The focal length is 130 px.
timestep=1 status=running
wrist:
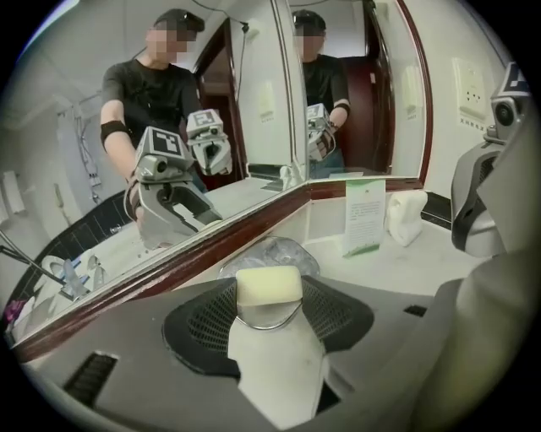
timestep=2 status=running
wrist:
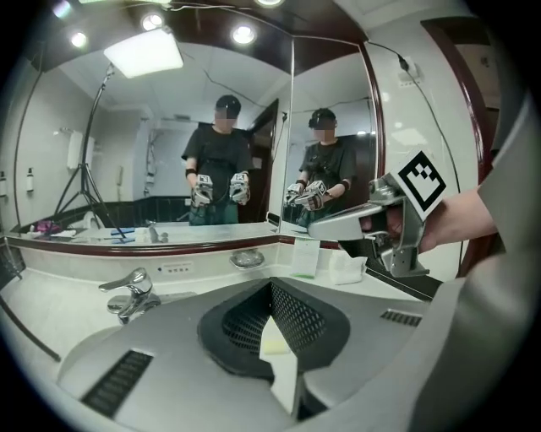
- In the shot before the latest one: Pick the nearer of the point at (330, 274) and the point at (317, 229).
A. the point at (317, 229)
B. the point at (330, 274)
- B. the point at (330, 274)
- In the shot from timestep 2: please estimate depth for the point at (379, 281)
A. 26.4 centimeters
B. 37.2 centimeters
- B. 37.2 centimeters
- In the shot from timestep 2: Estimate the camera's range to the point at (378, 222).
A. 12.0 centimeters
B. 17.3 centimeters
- A. 12.0 centimeters
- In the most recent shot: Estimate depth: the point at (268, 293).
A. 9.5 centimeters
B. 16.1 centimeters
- A. 9.5 centimeters
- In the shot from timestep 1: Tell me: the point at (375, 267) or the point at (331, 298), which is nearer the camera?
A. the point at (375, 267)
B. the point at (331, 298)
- B. the point at (331, 298)
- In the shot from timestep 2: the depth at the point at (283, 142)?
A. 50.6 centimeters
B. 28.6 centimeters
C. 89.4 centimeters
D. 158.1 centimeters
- C. 89.4 centimeters
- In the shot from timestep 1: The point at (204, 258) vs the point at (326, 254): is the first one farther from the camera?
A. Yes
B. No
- B. No
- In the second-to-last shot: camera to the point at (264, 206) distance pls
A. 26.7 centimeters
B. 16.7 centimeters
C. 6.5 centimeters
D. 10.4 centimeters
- B. 16.7 centimeters
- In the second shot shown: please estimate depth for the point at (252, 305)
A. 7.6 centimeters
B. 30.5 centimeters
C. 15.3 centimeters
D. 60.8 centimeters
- A. 7.6 centimeters
